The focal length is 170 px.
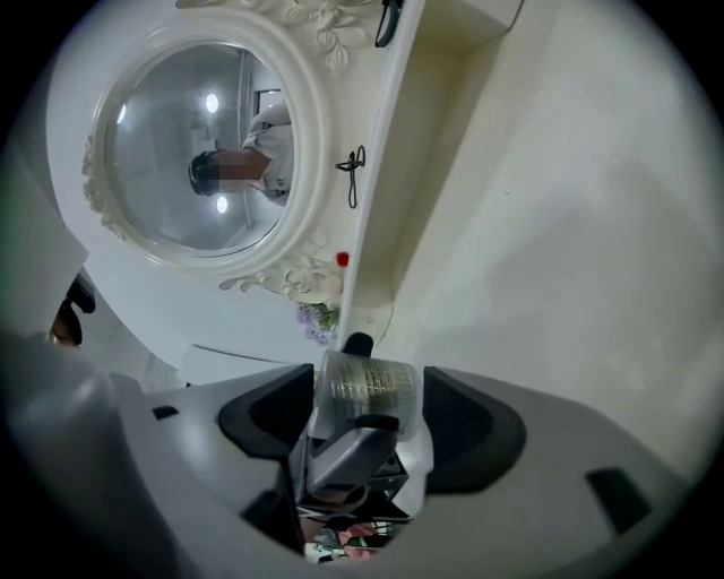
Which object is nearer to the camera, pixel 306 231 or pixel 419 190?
pixel 419 190

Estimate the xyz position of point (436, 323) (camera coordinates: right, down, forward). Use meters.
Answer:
(0.079, 0.043, 0.183)

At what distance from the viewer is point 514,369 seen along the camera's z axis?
0.290 feet

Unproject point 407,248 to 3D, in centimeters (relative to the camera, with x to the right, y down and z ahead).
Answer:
(6.7, -6.0, 26.3)

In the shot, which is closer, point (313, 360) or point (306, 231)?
point (306, 231)

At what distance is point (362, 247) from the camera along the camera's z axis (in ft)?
0.62

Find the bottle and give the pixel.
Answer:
[369, 386]

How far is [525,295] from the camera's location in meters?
0.09

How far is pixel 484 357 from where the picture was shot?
0.12m

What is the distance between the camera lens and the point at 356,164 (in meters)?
0.18

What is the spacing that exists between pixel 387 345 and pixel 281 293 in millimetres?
278

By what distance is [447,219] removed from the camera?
0.17 m

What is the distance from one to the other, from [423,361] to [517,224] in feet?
0.58

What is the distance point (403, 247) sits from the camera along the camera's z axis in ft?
0.91

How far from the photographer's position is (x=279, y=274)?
354 millimetres

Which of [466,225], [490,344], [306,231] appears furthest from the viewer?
[306,231]

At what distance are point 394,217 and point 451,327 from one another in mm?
194

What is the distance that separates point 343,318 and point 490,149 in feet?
0.93
